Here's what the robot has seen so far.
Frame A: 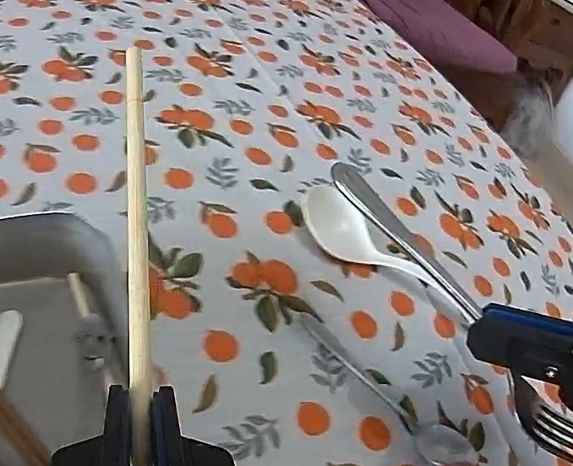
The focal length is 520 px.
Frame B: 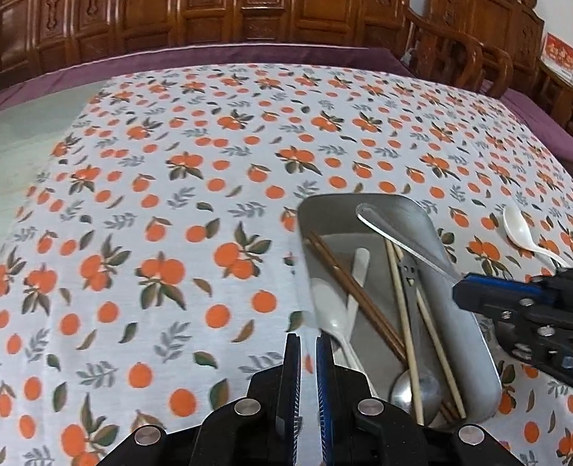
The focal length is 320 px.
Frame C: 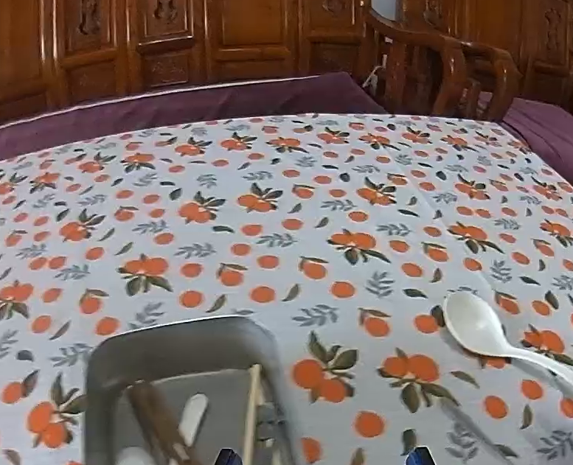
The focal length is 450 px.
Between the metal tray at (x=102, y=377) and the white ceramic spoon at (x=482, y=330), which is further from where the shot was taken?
white ceramic spoon
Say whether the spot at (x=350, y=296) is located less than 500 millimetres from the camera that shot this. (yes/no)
yes
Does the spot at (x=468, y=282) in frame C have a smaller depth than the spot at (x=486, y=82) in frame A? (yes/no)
yes
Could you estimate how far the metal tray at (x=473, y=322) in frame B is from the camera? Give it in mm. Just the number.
212
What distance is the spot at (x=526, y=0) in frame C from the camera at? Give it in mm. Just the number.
1319
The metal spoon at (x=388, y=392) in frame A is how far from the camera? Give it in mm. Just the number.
314
